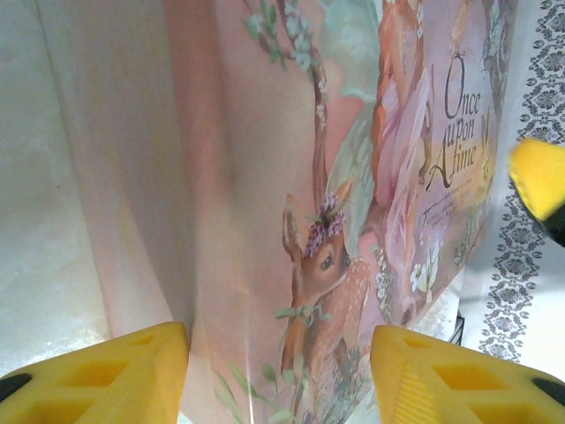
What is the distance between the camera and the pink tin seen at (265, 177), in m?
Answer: The estimated depth of the pink tin seen at (265, 177) from the camera is 0.071 m.
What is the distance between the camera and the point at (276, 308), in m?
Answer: From where the picture was taken, the point at (276, 308) is about 0.080 m away.
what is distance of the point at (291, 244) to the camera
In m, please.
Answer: The depth at the point at (291, 244) is 0.080 m.
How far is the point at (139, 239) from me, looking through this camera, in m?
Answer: From where the picture was taken, the point at (139, 239) is about 0.098 m away.
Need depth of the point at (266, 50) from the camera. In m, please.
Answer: Relative to the camera, the point at (266, 50) sits at a depth of 0.065 m.
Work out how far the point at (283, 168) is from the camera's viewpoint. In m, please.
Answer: The distance from the camera to the point at (283, 168) is 0.074 m.
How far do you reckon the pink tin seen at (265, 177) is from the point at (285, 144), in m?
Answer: The estimated distance from the point at (285, 144) to the pink tin seen at (265, 177) is 0.008 m.
